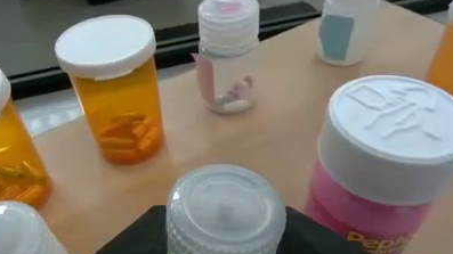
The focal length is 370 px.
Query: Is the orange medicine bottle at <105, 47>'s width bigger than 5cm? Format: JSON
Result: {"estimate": false}
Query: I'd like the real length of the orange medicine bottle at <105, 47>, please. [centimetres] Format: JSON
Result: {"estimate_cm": 7.6}
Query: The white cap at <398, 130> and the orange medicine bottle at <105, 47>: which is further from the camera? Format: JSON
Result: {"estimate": "orange medicine bottle"}
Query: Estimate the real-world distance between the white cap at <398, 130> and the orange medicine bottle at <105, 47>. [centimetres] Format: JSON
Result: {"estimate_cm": 11.9}
